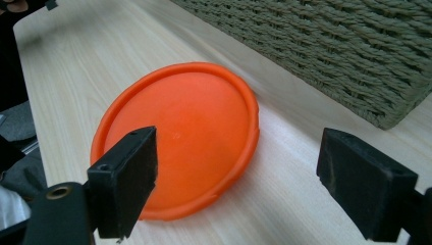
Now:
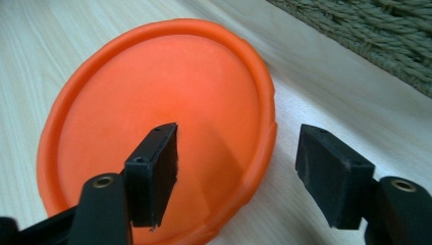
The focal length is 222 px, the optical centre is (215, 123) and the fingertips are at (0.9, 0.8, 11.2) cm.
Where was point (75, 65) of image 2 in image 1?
[115, 92]
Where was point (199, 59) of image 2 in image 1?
[207, 89]
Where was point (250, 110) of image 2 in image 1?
[242, 121]
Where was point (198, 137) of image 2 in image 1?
[205, 141]
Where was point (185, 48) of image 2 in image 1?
[198, 81]
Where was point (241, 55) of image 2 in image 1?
[237, 86]
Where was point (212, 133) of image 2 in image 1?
[215, 138]
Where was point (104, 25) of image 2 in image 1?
[137, 63]
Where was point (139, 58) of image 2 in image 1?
[164, 88]
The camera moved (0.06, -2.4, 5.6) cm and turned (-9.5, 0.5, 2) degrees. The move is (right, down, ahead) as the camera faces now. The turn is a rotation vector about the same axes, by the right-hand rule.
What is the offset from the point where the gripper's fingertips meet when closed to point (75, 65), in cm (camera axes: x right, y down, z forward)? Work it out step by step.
Same point in image 1: (115, 92)
Lens distortion: small
Without the rotation = (115, 92) rotated by (9.5, -0.5, -2) degrees = (107, 57)
Disparity in x = 107 - 75 = 32 px
Pixels from centre = 107 - 215 = -108 px
Depth = (focal length · move right - pixels from centre · move ahead) / disparity = (222 · 0.06 - (-108) · 5.6) / 32 = (13.32 - (-604.8)) / 32 = 618.12 / 32 = 19.3 cm
Right of the camera = (x - centre x) · depth / focal length = (75 - 215) · 19.3 / 222 = -12.2 cm
Down from the camera = (y - centre y) · depth / focal length = (65 - 123) · 19.3 / 222 = -5.0 cm
Offset = (right, down, depth) - fingertips = (-12.2, -5.0, 19.3) - (0.9, 0.8, 11.2) = (-13.1, -5.8, 8.1) cm
Between the fingers? no
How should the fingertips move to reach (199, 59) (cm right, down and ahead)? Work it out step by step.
Same point in image 1: (207, 89)
Lens distortion: small
Without the rotation = (207, 89) rotated by (9.5, -0.5, -2) degrees = (203, 50)
Disparity in y = 50 - 59 = -9 px, too small to triangulate
Depth ≈ 14.8 cm
Right of the camera = (x - centre x) · depth / focal length = (199 - 215) · 14.8 / 222 = -1.1 cm
Down from the camera = (y - centre y) · depth / focal length = (59 - 123) · 14.8 / 222 = -4.3 cm
Offset = (right, down, depth) - fingertips = (-1.1, -4.3, 14.8) - (0.9, 0.8, 11.2) = (-2.0, -5.1, 3.6) cm
Between the fingers? no
